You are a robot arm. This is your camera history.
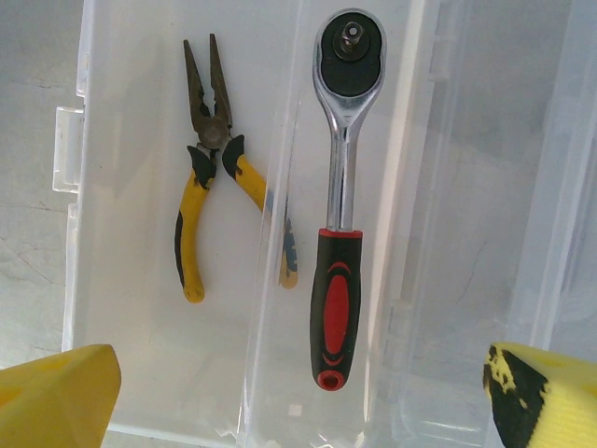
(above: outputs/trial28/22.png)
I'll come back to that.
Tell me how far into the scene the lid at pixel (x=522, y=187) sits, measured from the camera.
22.0 cm
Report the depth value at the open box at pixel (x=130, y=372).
25.3 cm
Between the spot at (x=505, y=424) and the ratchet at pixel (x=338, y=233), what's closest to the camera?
the spot at (x=505, y=424)
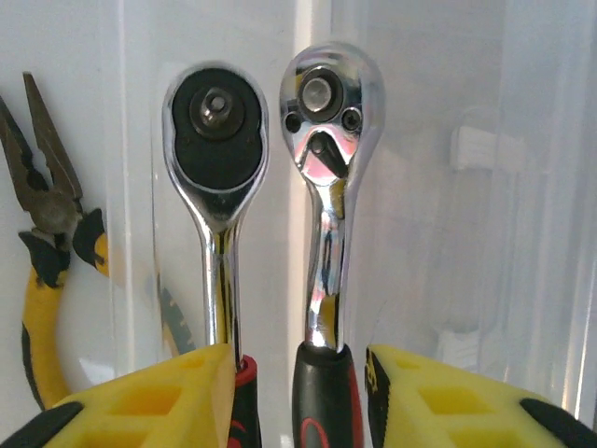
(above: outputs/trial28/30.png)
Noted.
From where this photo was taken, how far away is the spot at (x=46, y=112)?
16.1 cm
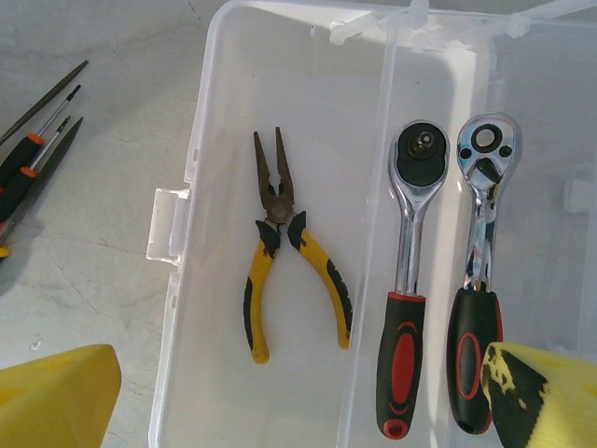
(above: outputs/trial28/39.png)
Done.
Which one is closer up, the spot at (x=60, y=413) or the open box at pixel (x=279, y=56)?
the spot at (x=60, y=413)
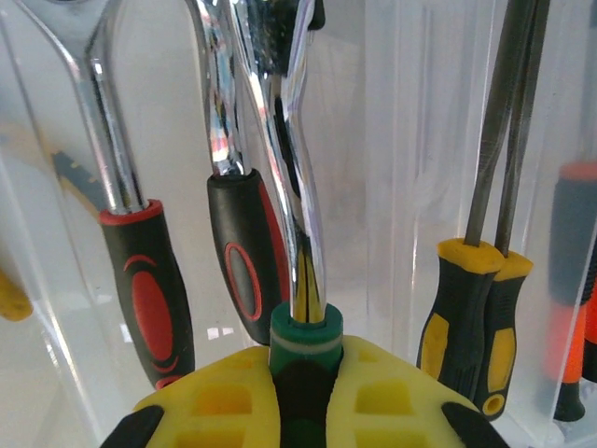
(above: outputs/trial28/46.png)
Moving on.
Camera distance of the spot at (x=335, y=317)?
8.0 cm
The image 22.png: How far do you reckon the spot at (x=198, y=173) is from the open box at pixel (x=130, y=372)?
14.8 cm
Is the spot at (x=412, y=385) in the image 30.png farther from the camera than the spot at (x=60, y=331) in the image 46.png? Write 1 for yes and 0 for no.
0
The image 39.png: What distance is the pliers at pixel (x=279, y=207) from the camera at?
25.5 cm
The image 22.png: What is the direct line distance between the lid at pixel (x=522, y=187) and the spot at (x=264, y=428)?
20.7 cm
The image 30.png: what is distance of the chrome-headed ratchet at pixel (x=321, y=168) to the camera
9.5 cm
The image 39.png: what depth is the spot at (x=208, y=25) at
27.8 cm
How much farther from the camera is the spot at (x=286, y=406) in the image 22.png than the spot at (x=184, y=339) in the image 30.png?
6.2 cm
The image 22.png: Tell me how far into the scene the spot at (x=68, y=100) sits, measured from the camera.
23.8 cm
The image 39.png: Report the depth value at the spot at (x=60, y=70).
28.5 cm
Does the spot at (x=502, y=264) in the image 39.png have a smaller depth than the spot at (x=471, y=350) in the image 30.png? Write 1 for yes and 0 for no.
0
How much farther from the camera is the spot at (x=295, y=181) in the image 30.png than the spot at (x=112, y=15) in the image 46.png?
9.7 cm
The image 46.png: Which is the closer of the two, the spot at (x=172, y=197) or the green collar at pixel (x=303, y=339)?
the green collar at pixel (x=303, y=339)
